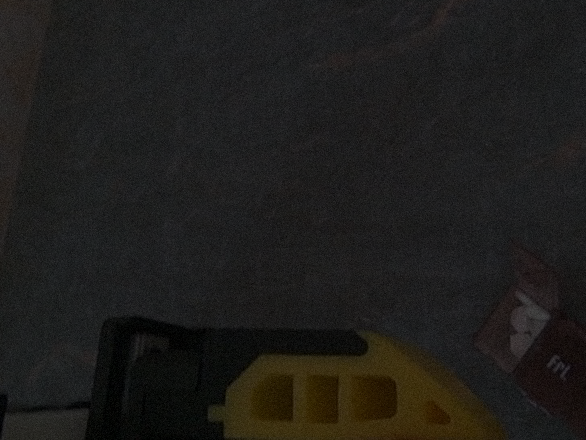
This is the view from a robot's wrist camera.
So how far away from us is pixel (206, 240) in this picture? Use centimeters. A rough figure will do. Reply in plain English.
Pixel (206, 240) has a depth from the camera of 47 cm.

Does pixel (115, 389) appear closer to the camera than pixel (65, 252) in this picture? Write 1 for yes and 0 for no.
1

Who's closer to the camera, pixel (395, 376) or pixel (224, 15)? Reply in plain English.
Of pixel (395, 376) and pixel (224, 15), the lower depth value goes to pixel (395, 376).

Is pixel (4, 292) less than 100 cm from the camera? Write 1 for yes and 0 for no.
1

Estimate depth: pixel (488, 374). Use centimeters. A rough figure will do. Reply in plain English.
In this image, the depth of pixel (488, 374) is roughly 31 cm.

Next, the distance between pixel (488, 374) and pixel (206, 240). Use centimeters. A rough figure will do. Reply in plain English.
The segment joining pixel (488, 374) and pixel (206, 240) has a length of 23 cm.

